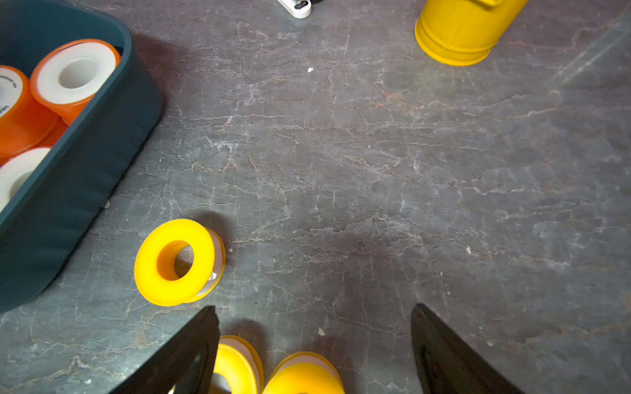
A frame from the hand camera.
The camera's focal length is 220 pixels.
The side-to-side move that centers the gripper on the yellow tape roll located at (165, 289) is 104 millimetres to the left.
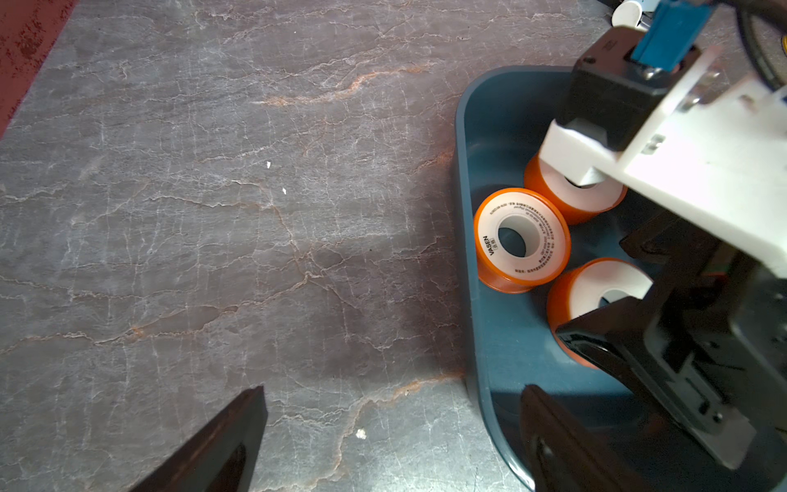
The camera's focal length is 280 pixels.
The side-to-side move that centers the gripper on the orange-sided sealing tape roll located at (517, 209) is 95 millimetres to the right.
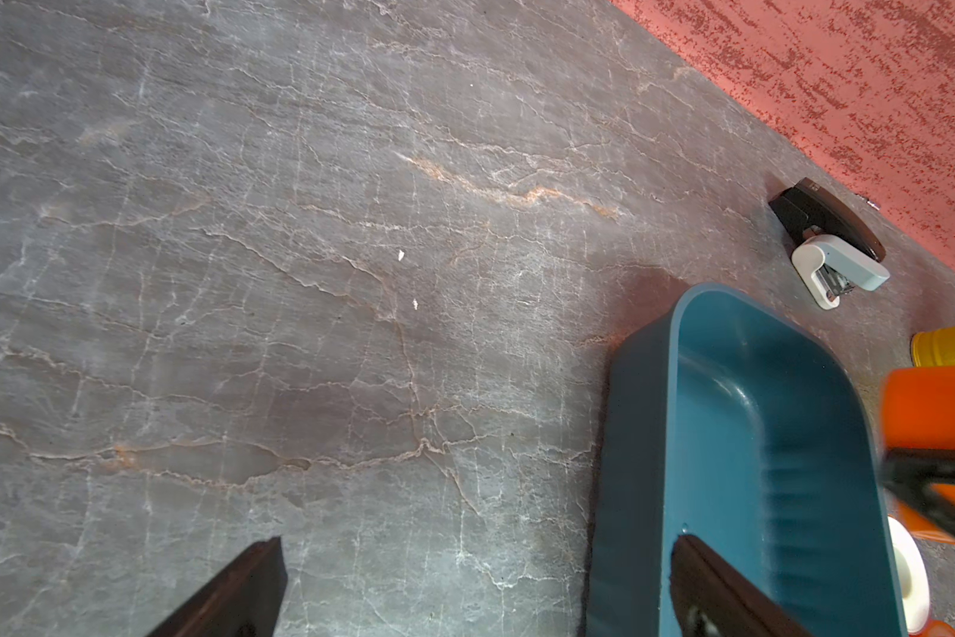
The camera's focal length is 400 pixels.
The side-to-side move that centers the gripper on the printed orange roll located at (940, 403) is 182 millimetres to the right.
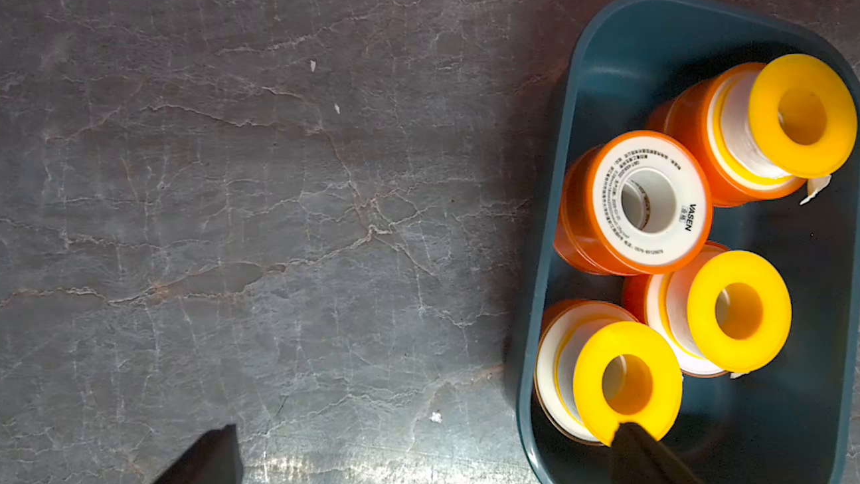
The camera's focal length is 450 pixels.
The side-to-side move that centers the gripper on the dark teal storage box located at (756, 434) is 189 millimetres to the right.
